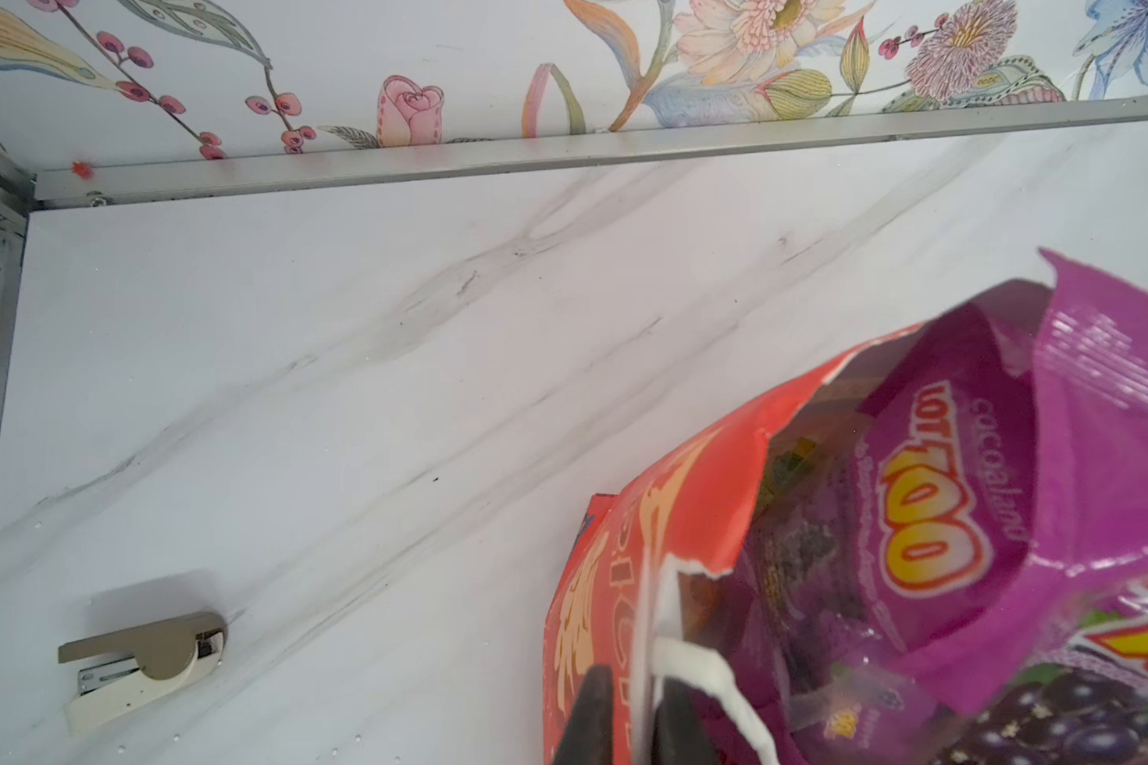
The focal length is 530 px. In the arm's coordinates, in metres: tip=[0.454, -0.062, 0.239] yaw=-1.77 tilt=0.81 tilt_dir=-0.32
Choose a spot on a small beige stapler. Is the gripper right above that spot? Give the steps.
Small beige stapler: at (173, 650)
Spot straight below the gripper: (633, 697)
Offset right in the image ≈ -0.204 m
Offset up in the image ≈ -0.007 m (as if seen from straight overhead; perspective puts the point's pixel above the landing spot)
Image right, in the arm's axes = (cos(yaw), sin(yaw)) = (cos(-1.77), sin(-1.77)) = (-0.198, -0.980)
Image up, in the arm's axes = (-sin(yaw), cos(yaw)) = (0.980, -0.198)
Move = offset right · image right + offset up · image up = -0.204 · (-0.198, -0.980) + (-0.007) · (0.980, -0.198) = (0.034, 0.201) m
Target = tip + move = (0.454, -0.062) + (0.034, 0.201) = (0.488, 0.139) m
Length of the move = √(0.034² + 0.201²) = 0.204 m
Lined up (within 0.02 m)? 0.204 ≥ 0.02, so no
